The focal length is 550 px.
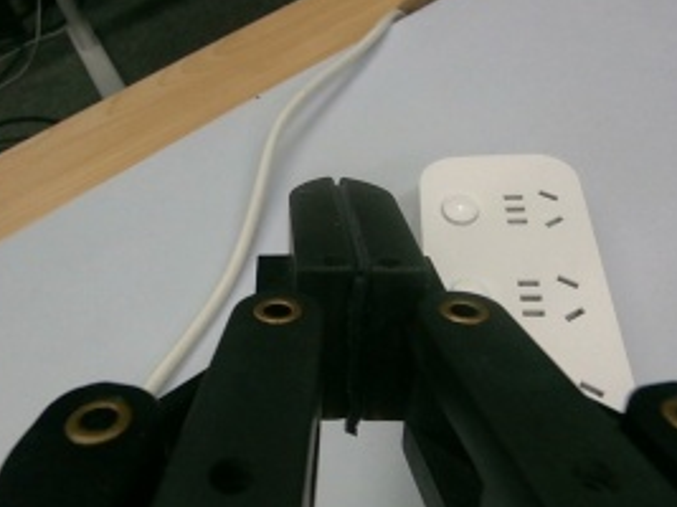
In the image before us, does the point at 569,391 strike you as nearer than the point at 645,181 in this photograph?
Yes

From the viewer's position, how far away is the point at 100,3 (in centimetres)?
178.6

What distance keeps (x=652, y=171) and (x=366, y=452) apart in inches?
7.75

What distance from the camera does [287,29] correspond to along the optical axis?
16.23 inches

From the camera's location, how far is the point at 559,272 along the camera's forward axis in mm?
219

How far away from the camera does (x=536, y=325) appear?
8.17 inches

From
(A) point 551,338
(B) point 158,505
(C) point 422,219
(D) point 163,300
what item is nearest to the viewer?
(B) point 158,505

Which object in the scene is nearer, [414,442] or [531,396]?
[531,396]

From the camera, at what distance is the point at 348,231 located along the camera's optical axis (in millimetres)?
98

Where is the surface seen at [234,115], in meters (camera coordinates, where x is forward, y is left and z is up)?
(0.334, 0.064, 0.085)

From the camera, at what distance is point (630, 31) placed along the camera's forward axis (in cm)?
34.2

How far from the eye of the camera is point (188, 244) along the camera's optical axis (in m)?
0.28

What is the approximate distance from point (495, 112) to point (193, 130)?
0.19 metres

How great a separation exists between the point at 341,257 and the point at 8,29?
190.3 cm

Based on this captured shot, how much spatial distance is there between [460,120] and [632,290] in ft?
0.42

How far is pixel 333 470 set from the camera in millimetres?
213

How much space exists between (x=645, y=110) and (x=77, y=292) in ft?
1.03

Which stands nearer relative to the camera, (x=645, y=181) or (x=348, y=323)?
(x=348, y=323)

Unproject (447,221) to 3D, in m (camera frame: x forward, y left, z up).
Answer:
(0.238, -0.046, 0.013)

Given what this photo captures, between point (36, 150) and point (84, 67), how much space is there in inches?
54.73

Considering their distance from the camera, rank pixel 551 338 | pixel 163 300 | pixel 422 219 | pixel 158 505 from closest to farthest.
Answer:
pixel 158 505, pixel 551 338, pixel 422 219, pixel 163 300

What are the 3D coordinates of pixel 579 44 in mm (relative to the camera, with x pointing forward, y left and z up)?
(341, -144, 126)

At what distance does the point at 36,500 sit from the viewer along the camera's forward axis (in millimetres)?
49
